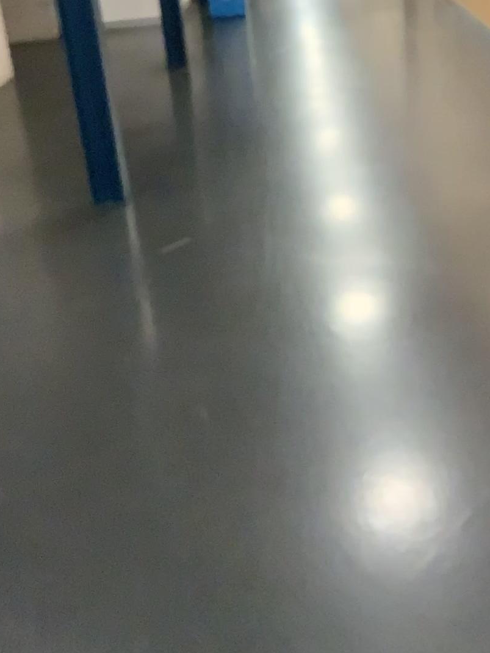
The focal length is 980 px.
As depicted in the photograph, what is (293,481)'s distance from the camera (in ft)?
7.85

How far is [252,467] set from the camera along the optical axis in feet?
8.08

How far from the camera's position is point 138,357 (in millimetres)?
3049

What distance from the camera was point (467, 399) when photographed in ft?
8.64

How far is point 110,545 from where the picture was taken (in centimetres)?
225

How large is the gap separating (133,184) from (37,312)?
136 cm

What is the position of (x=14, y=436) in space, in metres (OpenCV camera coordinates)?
(-0.62, 0.29, 2.72)

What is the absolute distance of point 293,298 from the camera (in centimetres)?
332

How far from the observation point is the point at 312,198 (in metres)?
4.20

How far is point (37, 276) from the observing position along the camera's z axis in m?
3.75

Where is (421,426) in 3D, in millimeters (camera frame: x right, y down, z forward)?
(450, 253, 2541)

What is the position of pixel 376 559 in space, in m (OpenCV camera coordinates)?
(0.27, 0.48, 2.11)

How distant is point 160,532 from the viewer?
7.46 ft
